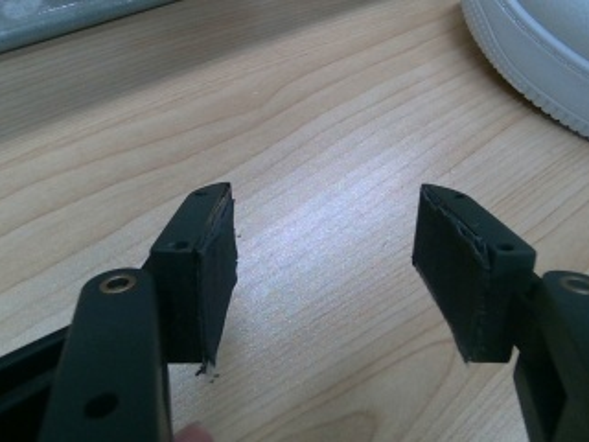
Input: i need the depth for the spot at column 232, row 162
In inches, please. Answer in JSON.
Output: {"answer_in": 6.3}
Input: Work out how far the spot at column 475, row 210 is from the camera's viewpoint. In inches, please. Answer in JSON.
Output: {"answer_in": 3.6}
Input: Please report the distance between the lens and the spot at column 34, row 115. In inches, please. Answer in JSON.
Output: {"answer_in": 6.2}
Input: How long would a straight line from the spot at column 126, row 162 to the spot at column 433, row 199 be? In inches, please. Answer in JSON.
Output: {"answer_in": 4.5}
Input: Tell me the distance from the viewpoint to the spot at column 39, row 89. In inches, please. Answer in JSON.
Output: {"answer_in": 6.4}
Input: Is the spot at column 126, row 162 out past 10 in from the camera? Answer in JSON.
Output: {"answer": false}
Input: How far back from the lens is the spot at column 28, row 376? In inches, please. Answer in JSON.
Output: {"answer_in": 2.7}
